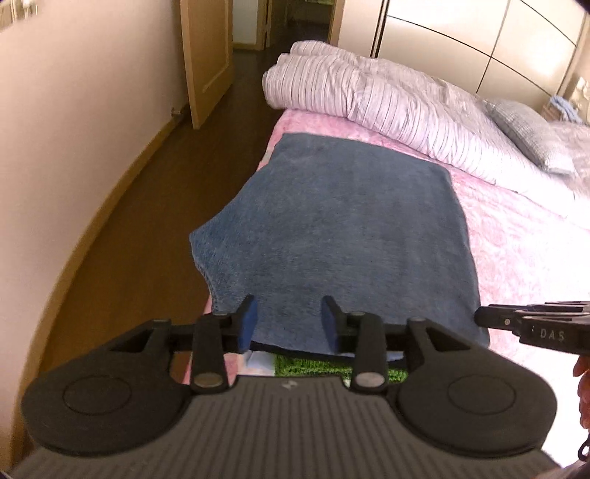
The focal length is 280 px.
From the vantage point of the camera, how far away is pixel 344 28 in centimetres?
156.1

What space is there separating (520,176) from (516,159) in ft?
0.18

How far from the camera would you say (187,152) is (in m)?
1.44

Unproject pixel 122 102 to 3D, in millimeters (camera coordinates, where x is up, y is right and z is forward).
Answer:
(636, -819, 1022)

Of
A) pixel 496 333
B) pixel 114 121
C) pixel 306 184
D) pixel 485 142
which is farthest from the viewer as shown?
pixel 114 121

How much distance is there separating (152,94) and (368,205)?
1.49m

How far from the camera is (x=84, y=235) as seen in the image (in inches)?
39.00

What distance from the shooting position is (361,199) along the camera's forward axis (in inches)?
10.59

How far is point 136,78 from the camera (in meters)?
1.05

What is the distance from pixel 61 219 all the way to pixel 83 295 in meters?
0.34

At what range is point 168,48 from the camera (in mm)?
1184

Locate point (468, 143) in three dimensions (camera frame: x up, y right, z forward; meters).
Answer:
(0.265, 0.509, 0.648)

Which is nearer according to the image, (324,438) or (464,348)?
(324,438)

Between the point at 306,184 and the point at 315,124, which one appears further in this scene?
the point at 315,124

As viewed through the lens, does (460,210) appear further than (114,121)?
No

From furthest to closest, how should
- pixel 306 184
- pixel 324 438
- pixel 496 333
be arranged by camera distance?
1. pixel 496 333
2. pixel 306 184
3. pixel 324 438

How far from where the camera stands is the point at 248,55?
8.125 feet

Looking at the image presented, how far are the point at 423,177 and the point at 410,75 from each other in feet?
2.88

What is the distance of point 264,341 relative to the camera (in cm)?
19.3

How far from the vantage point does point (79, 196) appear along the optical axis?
0.91m

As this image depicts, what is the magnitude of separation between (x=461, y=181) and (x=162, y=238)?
3.789ft

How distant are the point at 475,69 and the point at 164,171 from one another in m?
2.32

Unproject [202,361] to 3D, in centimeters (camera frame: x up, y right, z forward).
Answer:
(-3.5, -2.5, 6.7)
